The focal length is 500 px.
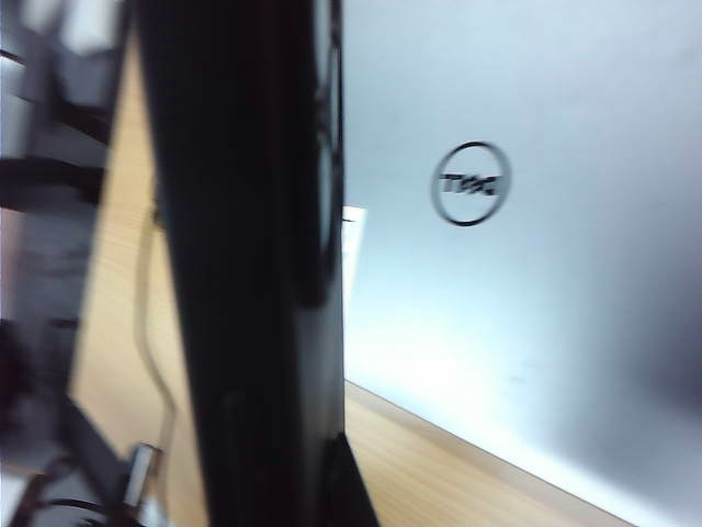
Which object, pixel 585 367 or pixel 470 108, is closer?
pixel 585 367

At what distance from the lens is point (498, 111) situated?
0.23 metres

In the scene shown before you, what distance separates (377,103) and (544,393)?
175mm

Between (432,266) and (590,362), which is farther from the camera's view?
(432,266)

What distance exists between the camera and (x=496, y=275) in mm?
218

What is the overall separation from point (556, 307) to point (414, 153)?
0.11m

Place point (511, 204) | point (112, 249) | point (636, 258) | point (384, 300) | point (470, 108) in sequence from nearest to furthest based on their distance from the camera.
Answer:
point (636, 258)
point (511, 204)
point (470, 108)
point (384, 300)
point (112, 249)

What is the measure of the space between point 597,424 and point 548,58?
0.15m

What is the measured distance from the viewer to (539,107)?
0.21m

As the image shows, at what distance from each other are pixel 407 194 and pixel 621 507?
161 mm

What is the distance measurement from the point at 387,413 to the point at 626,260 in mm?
152

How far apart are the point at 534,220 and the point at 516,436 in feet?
0.29

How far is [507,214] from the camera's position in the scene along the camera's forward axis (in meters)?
0.22

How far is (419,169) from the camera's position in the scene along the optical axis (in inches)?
10.03

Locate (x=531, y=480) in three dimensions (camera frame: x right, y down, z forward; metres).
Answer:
(0.075, 0.095, 0.217)

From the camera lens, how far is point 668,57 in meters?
0.18

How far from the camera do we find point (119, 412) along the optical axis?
0.53 meters

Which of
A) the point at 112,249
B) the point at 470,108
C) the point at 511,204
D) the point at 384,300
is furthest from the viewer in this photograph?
the point at 112,249

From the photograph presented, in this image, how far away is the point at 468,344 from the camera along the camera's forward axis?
22.4 centimetres

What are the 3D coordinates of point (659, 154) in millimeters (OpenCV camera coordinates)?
(108, -39, 180)

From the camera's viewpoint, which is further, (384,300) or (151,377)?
(151,377)

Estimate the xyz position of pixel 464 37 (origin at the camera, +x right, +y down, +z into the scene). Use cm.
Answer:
(5.2, -10.9, 24.5)

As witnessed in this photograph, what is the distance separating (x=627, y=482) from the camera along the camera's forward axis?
174 millimetres
